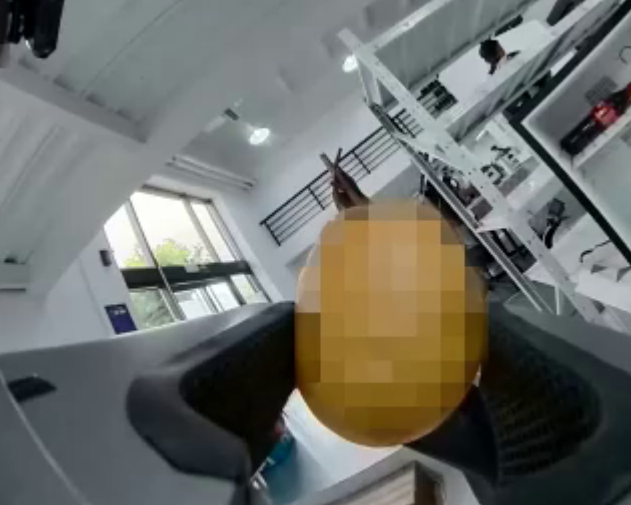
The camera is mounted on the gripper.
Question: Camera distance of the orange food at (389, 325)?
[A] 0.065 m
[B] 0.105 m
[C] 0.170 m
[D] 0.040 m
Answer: B

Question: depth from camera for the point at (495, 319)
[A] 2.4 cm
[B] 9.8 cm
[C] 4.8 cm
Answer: B

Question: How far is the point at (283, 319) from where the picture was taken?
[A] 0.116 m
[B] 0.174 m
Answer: A

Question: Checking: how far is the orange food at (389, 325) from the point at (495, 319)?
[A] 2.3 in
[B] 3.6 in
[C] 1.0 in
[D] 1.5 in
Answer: D

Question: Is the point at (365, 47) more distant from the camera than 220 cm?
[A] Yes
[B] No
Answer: B

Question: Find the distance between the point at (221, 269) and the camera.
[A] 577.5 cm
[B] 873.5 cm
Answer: A

